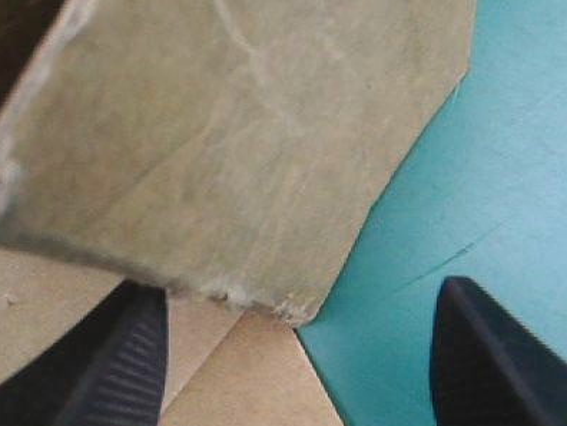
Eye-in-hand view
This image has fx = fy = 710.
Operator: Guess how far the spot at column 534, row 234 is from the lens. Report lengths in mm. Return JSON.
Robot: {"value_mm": 224}
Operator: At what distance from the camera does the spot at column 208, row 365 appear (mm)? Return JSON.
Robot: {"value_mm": 238}
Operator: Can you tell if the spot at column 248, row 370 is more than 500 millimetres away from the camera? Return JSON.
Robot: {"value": false}
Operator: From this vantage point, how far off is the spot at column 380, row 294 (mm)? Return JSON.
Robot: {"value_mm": 232}
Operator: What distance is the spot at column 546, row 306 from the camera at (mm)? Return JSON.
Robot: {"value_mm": 221}
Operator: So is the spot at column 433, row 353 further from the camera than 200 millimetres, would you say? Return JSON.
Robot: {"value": false}
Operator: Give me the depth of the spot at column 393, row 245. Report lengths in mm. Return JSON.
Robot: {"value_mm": 233}
